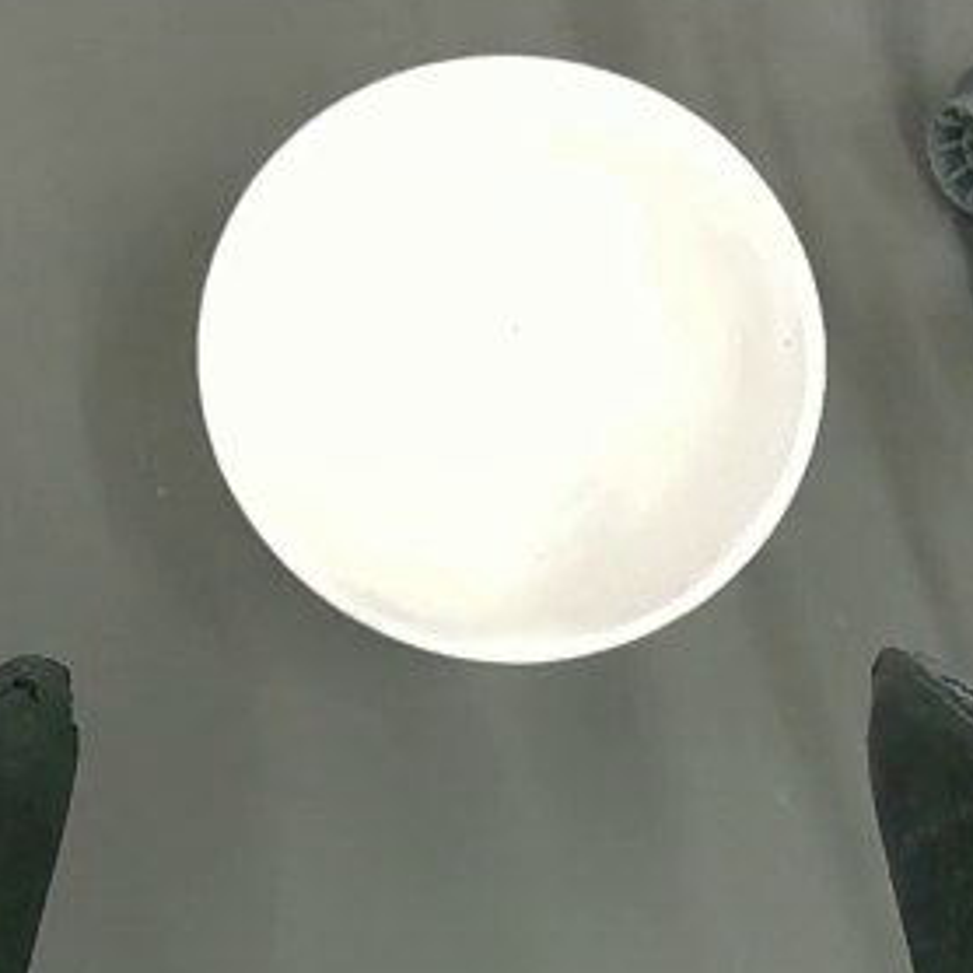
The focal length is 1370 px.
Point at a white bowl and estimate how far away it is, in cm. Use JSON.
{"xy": [512, 337], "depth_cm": 30.3}
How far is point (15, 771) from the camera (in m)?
0.131
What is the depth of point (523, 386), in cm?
30.2
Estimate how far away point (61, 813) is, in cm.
14.6
